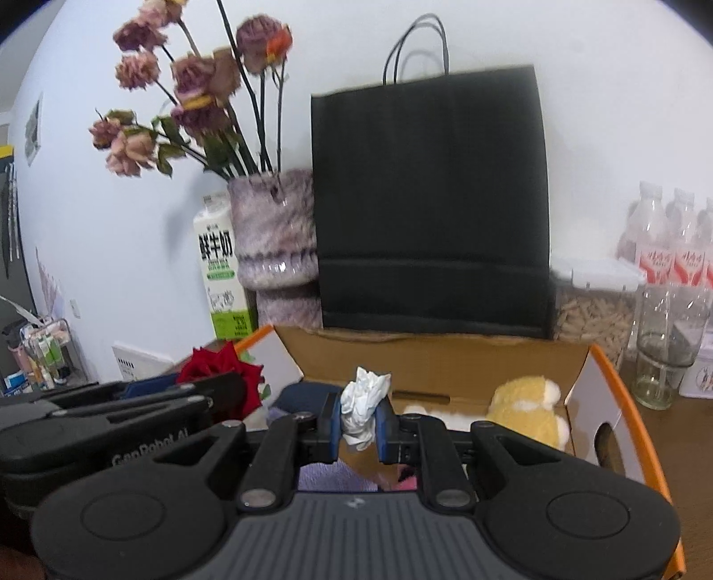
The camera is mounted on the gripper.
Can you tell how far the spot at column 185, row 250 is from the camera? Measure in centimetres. ~62.6cm.
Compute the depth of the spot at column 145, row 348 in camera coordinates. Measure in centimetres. ~85.3cm.
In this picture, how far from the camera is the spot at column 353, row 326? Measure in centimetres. ~38.5cm.
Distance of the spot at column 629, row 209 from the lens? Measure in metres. ~0.298m.
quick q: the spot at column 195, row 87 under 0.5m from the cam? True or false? True.
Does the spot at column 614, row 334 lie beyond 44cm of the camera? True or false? False.
